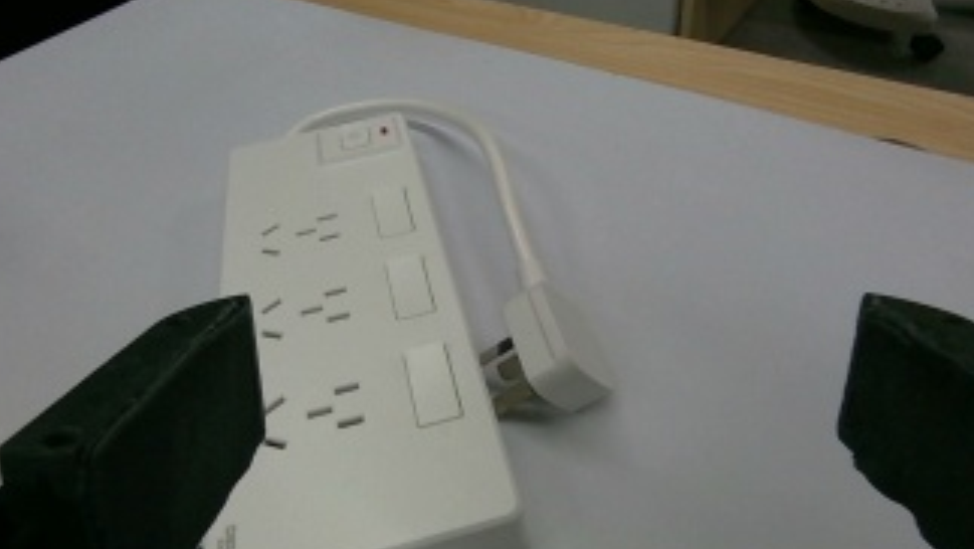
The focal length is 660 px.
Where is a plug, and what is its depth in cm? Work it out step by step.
Location: (544, 363)
Edge pixels: (510, 302), (564, 410)
Apparent size = √((564 − 510)² + (410 − 302)²) = 121 px
True size ≈ 3.8 cm
Distance = focal length × true size / apparent size = 660 × 3.8 / 121 = 20.7 cm
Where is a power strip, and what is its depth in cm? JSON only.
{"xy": [372, 511], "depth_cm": 17.6}
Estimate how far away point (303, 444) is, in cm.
19.3
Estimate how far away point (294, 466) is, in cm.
18.9
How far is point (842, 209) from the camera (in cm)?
27.8
